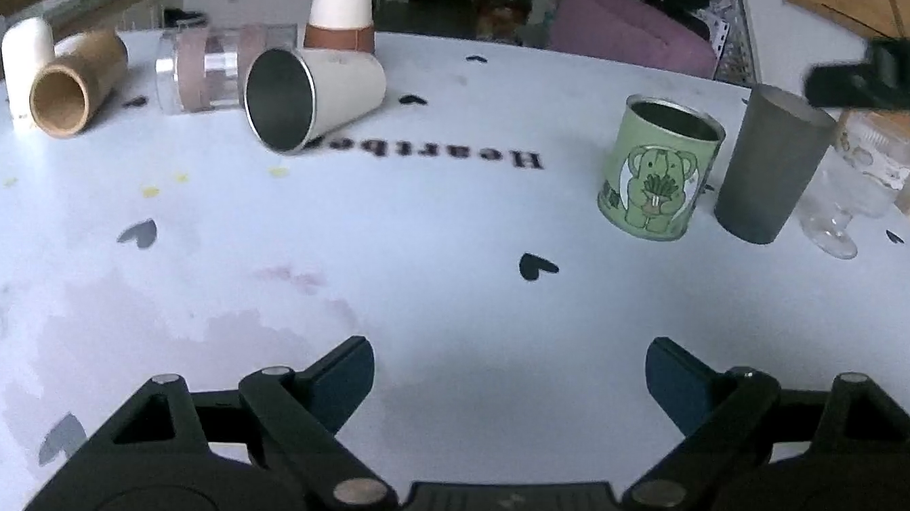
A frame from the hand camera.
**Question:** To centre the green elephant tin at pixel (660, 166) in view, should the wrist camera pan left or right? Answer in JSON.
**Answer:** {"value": "right"}

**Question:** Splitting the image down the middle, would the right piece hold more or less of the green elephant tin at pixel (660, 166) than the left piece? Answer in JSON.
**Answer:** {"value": "more"}

